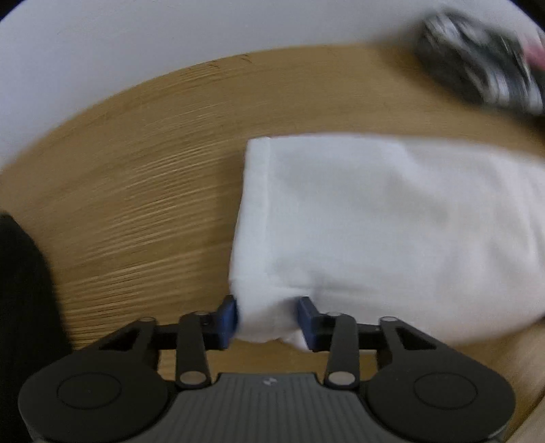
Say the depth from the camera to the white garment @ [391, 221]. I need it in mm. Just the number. 177
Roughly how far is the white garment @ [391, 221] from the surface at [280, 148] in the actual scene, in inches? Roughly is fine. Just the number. 4
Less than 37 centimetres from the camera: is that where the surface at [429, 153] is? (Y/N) Y
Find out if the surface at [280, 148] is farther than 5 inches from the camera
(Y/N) Y
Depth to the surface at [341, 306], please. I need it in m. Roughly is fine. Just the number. 0.15
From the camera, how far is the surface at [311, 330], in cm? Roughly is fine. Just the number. 10
